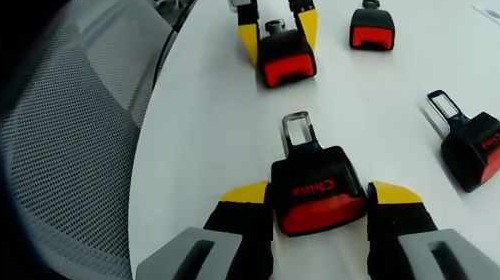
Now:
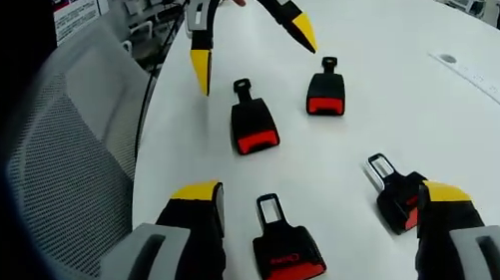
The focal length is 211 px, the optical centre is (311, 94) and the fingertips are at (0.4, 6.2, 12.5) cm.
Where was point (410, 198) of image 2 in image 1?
[484, 140]
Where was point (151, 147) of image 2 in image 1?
[166, 86]
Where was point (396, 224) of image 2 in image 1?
[467, 177]
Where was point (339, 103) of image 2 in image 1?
[389, 34]
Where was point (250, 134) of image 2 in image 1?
[279, 58]
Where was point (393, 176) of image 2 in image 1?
[459, 117]
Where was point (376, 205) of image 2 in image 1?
[440, 153]
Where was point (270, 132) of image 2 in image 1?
[306, 56]
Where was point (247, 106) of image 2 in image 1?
[278, 36]
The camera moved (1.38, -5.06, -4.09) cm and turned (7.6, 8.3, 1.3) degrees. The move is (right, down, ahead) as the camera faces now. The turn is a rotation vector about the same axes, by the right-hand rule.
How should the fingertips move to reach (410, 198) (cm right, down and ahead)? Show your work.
In image 1: (484, 140)
Lens distortion: too large to triangulate
Depth by eye ≈ 15.7 cm
Right of the camera ≈ 8.9 cm
Down from the camera ≈ 9.4 cm
From the fingertips = (right, down, depth) - fingertips = (8.9, 9.4, 15.7) - (0.4, 6.2, 12.5) = (8.5, 3.2, 3.2) cm
Between the fingers? no
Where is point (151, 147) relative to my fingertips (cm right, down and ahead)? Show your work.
In image 1: (166, 86)
Lens distortion: too large to triangulate
Depth by eye ≈ 23.8 cm
Right of the camera ≈ -23.6 cm
Down from the camera ≈ 8.0 cm
From the fingertips = (right, down, depth) - fingertips = (-23.6, 8.0, 23.8) - (0.4, 6.2, 12.5) = (-24.0, 1.8, 11.3) cm
Between the fingers? no
